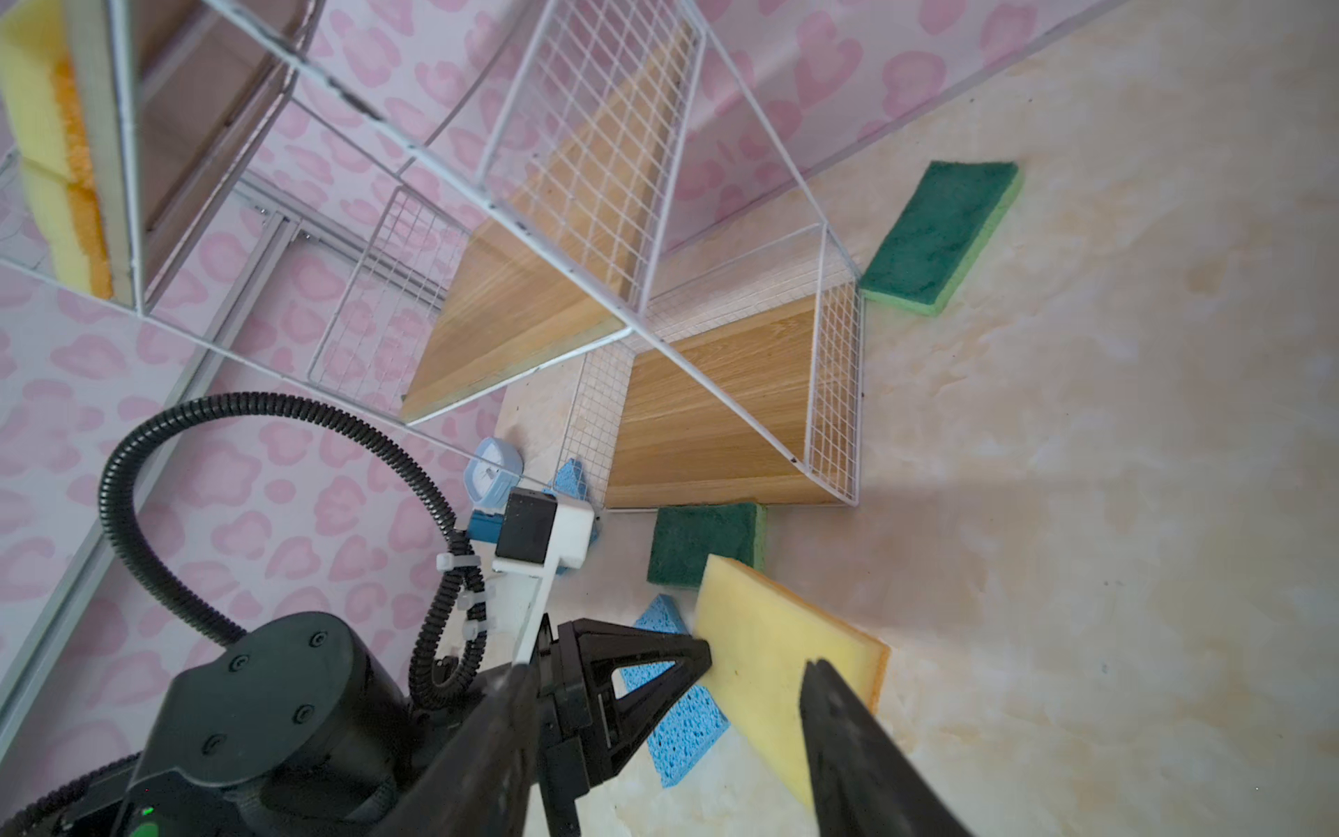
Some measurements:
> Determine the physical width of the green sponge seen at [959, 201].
2.8in.
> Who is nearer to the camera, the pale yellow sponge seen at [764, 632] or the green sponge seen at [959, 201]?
The pale yellow sponge.
